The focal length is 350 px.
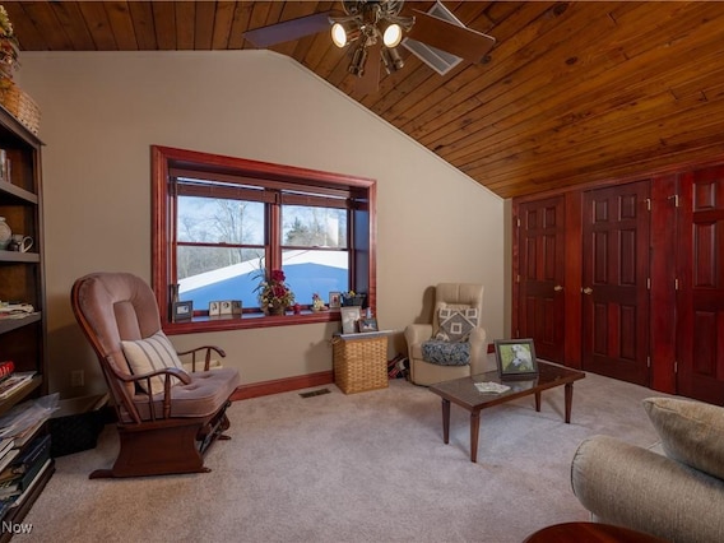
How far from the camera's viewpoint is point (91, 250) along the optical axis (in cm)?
264

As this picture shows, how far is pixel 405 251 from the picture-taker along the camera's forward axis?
3905 mm

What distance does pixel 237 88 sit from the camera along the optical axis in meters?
3.09

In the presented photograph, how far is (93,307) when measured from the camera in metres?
1.96

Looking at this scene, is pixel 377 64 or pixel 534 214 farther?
pixel 534 214

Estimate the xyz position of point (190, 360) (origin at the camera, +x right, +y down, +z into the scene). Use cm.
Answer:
(-142, 74, 293)

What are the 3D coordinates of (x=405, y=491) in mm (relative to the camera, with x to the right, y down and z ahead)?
(234, 1151, 1811)

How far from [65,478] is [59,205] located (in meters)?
1.82

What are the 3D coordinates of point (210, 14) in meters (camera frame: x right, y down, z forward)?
(-1.07, -1.83, 2.50)

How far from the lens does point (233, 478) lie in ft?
6.39

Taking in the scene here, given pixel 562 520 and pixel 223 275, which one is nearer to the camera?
pixel 562 520

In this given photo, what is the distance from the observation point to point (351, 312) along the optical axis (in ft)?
11.4

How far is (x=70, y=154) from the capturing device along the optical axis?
8.48ft

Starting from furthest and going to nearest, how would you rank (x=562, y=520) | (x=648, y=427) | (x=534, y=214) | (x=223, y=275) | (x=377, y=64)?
(x=534, y=214)
(x=223, y=275)
(x=648, y=427)
(x=377, y=64)
(x=562, y=520)

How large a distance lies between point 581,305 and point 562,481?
2472 mm

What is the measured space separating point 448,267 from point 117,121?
136 inches

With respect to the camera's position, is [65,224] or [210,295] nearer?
[65,224]

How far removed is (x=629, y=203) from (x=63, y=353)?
16.5 ft

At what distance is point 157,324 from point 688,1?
371cm

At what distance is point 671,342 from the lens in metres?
3.10

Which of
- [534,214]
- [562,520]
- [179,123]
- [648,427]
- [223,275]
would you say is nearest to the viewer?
[562,520]

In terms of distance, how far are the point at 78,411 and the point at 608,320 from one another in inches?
186

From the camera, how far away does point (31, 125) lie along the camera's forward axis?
2.01m
